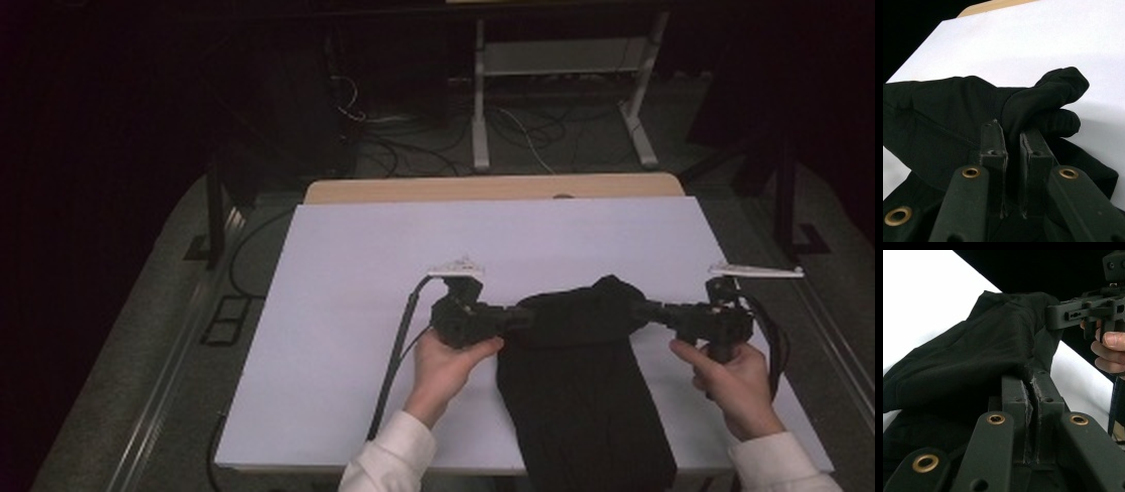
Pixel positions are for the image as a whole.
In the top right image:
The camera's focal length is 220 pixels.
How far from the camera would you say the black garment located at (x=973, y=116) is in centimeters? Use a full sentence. The scene depth at the black garment located at (x=973, y=116) is 15.3 cm.
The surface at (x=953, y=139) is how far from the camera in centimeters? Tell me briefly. The depth of the surface at (x=953, y=139) is 16.0 cm.
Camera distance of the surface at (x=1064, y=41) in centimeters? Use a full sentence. The distance between the lens and the surface at (x=1064, y=41) is 30.3 cm.
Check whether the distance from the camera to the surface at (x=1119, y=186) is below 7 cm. no
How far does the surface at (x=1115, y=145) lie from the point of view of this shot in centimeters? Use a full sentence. In camera coordinates, the surface at (x=1115, y=145) has a depth of 18.4 cm.
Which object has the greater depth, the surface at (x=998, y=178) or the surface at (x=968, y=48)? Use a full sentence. In terms of distance to the camera, between the surface at (x=998, y=178) and the surface at (x=968, y=48) the larger belongs to the surface at (x=968, y=48).
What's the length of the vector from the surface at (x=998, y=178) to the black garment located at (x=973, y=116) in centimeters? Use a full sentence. The vector from the surface at (x=998, y=178) to the black garment located at (x=973, y=116) has a length of 8.1 cm.
